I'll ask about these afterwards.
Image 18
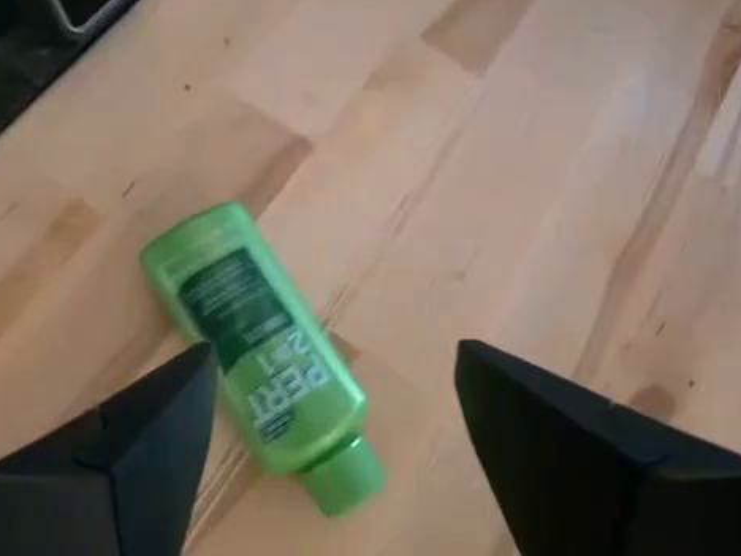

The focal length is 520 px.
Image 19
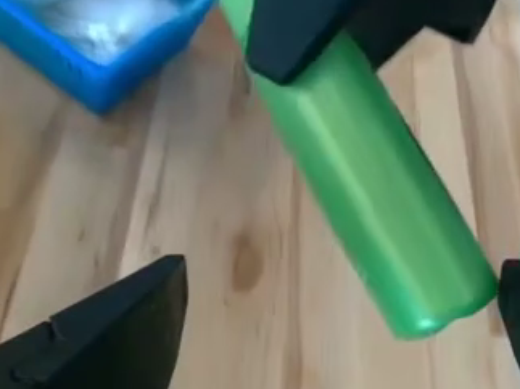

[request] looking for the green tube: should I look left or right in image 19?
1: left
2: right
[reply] 2
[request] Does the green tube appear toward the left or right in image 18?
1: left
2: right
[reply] 1
